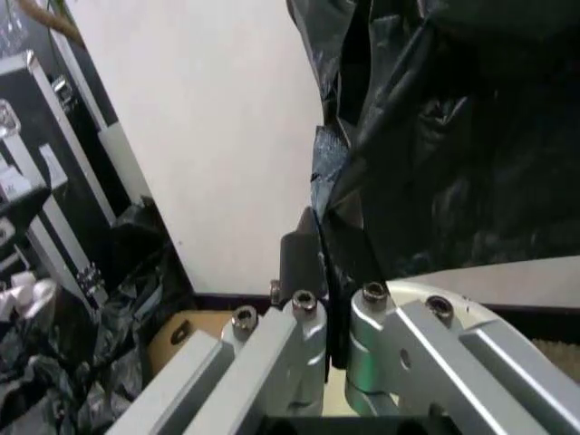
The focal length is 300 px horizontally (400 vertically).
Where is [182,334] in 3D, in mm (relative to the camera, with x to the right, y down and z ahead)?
(-276, 226, 780)

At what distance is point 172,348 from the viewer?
0.758 m

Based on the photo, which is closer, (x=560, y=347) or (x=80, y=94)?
(x=560, y=347)

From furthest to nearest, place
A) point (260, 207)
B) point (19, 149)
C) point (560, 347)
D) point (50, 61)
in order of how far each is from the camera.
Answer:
1. point (50, 61)
2. point (19, 149)
3. point (260, 207)
4. point (560, 347)

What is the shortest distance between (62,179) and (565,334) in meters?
1.385

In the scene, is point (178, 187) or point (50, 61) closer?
point (178, 187)

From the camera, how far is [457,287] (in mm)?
516

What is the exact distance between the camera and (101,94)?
128.8cm

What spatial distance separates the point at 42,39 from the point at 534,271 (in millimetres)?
1713

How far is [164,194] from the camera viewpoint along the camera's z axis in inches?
31.75

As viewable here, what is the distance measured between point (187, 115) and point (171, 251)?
402mm

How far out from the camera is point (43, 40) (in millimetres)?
1223

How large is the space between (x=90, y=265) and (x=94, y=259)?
2.1cm

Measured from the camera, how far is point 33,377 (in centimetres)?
75.0

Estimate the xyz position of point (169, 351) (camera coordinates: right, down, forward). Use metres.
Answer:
(-0.302, 0.251, 0.754)

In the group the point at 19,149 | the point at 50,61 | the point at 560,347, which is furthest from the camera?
the point at 50,61

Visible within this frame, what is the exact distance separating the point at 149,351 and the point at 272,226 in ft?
1.414

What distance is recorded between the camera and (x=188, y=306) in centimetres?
90.8

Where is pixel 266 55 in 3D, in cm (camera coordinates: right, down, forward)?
(-3.5, -21.5, 51.3)

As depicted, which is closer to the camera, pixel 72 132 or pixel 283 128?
pixel 283 128

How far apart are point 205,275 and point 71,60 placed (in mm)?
1020

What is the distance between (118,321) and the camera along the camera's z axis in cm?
88.8

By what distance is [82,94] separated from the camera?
1301 millimetres
